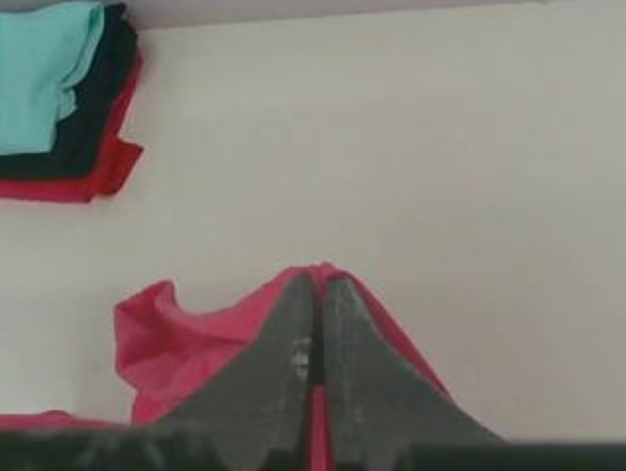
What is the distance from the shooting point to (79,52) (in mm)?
867

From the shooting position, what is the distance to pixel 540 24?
75.7 cm

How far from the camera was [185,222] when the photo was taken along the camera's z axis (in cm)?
82.1

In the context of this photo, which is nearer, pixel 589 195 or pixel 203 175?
pixel 589 195

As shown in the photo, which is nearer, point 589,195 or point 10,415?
point 589,195

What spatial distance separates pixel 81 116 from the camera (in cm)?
85.9

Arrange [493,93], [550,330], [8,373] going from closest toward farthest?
[550,330]
[493,93]
[8,373]

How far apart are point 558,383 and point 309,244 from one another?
10.51 inches

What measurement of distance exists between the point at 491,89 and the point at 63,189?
489 millimetres

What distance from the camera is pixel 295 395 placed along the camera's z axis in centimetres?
8.9

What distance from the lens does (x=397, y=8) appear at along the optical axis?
830 mm

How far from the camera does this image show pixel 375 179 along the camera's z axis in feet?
2.475

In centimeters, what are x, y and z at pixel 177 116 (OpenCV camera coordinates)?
(-15.8, -13.9, 89.3)

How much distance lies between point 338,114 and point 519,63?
19.1 centimetres

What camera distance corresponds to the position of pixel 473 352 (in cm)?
64.6

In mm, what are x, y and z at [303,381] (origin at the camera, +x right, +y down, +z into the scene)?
(-1, 17, 93)

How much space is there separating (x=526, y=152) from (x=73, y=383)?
504 mm

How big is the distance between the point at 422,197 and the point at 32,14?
54.0 cm

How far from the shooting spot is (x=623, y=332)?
1.993 ft

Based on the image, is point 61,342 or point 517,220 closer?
point 517,220

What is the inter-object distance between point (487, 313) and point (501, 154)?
0.156 m

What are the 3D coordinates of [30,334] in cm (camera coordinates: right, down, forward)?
(-30.5, 10.7, 83.7)

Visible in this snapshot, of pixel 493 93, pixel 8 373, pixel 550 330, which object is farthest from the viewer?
pixel 8 373
